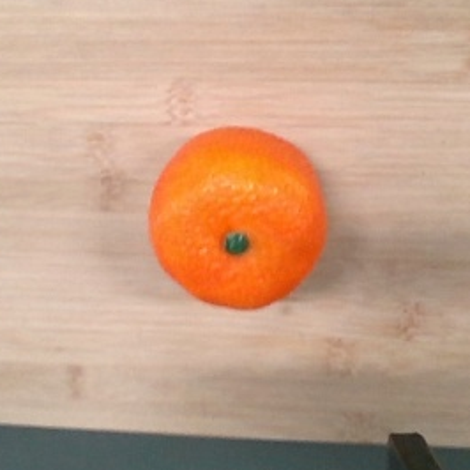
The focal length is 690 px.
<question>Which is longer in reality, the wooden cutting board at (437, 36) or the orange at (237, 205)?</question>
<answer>the wooden cutting board</answer>
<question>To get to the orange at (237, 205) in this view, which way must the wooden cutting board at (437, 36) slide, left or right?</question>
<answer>left</answer>
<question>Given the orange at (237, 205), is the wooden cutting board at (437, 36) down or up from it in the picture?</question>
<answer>up</answer>
